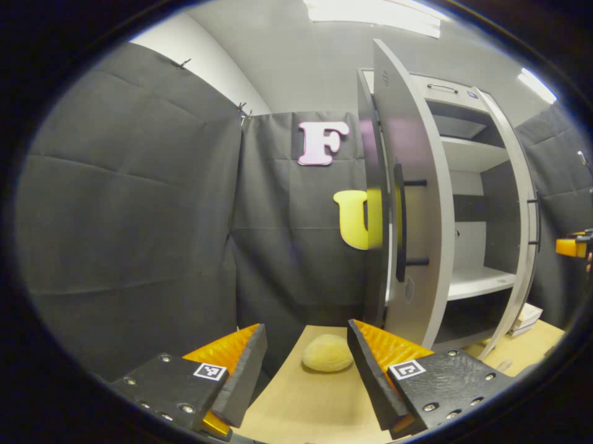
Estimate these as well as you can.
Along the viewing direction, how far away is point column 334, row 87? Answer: 1929 millimetres
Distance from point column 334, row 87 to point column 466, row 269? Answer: 2587 millimetres
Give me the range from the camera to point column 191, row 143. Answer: 693 millimetres
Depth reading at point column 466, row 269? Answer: 542 millimetres
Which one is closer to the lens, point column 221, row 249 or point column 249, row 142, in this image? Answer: point column 221, row 249
